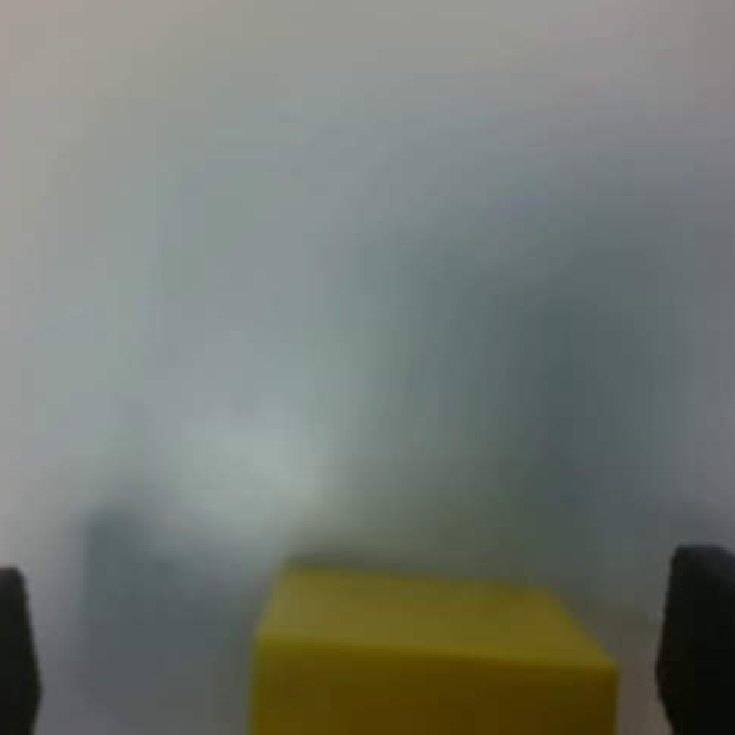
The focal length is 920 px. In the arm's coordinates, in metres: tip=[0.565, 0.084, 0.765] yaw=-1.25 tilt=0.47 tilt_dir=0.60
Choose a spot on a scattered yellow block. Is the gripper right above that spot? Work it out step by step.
Scattered yellow block: at (432, 660)
Going straight down, the gripper lands at: (335, 610)
Offset right in the picture ~ 0.011 m
Offset up in the picture ~ -0.004 m
Picture right, in the arm's axes = (cos(yaw), sin(yaw)) = (cos(-1.25), sin(-1.25)) = (0.315, -0.949)
Picture up, in the arm's axes = (-sin(yaw), cos(yaw)) = (0.949, 0.315)
Move = offset right * picture right + offset up * picture up = 0.011 * (0.315, -0.949) + (-0.004) * (0.949, 0.315) = (0.000, -0.012) m
Target = tip + move = (0.565, 0.084) + (0.000, -0.012) = (0.565, 0.072) m
Distance to move = sqrt(0.000**2 + (-0.012)**2) = 0.012 m
Lined up (within 0.02 m)? 0.012 < 0.02, so yes
